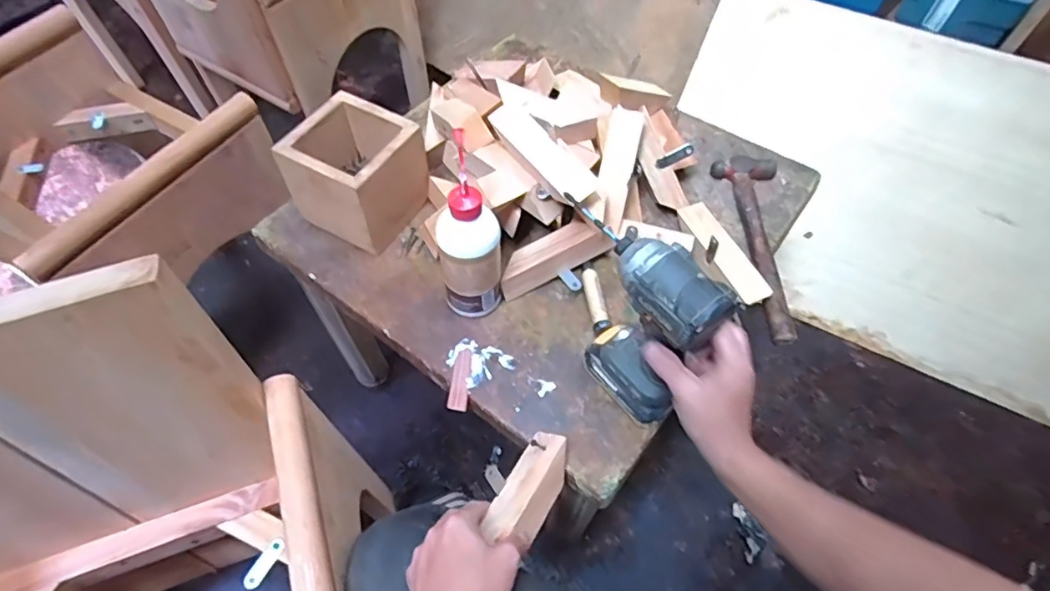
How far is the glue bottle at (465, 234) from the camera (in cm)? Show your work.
Edge pixels: (462, 129), (465, 316)
Actual size across the line of sight ≈ 21.0 cm
Apparent size = √((465 - 462)² + (316 - 129)²) = 187 px
Focal length ≈ 550 px
Depth = focal length · actual size / apparent size = 550 · 21.0 / 187 = 61.8 cm
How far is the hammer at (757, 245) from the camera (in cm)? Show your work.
Edge pixels: (728, 159), (796, 339)
Actual size across the line of sight ≈ 26.4 cm
Apparent size = √((796 - 728)² + (339 - 159)²) = 192 px
Depth = focal length · actual size / apparent size = 550 · 26.4 / 192 = 75.6 cm
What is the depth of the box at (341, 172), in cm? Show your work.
Edge pixels: (283, 137), (422, 207)
Actual size across the line of sight ≈ 21.0 cm
Apparent size = √((422 - 283)² + (207 - 137)²) = 156 px
Depth = focal length · actual size / apparent size = 550 · 21.0 / 156 = 74.0 cm
